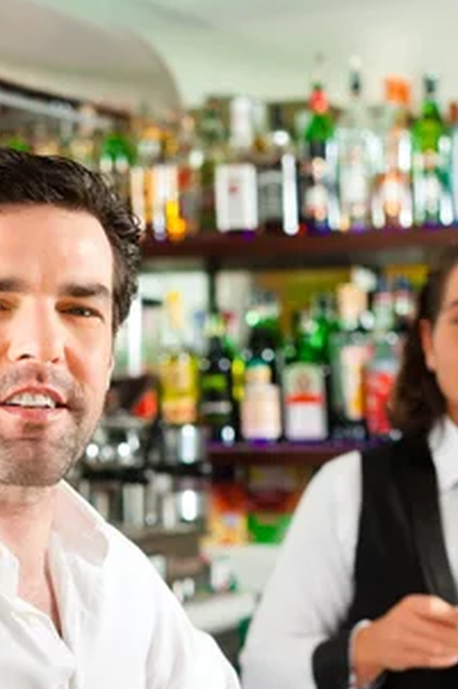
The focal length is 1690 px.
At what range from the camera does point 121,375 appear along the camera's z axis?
17.0 feet

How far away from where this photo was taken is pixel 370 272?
545 cm

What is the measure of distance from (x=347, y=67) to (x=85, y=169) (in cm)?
497

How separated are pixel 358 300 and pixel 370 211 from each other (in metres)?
0.30

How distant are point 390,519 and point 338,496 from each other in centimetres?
10

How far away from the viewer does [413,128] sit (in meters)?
4.97

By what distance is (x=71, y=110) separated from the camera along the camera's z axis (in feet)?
16.3

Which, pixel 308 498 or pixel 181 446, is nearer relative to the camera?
pixel 308 498

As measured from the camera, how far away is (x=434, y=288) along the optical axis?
3008 mm

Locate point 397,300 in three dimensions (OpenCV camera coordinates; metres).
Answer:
(0.51, -0.13, 5.10)

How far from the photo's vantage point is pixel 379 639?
8.43 feet

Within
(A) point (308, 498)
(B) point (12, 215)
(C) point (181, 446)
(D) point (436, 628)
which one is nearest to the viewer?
(B) point (12, 215)

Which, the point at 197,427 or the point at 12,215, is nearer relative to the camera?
the point at 12,215

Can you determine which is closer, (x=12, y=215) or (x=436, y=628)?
(x=12, y=215)

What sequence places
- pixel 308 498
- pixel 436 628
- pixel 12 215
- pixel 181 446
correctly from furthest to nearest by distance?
1. pixel 181 446
2. pixel 308 498
3. pixel 436 628
4. pixel 12 215

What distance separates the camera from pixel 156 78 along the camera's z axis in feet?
18.2

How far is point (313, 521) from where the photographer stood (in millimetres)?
2892

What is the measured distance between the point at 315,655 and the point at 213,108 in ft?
9.87

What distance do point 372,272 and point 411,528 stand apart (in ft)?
8.84

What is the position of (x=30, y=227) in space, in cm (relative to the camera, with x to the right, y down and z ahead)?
(-18, -11, 154)

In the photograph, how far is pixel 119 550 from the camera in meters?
1.76

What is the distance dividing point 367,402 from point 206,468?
56cm

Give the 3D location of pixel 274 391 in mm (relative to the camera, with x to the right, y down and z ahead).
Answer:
(137, 141, 5096)
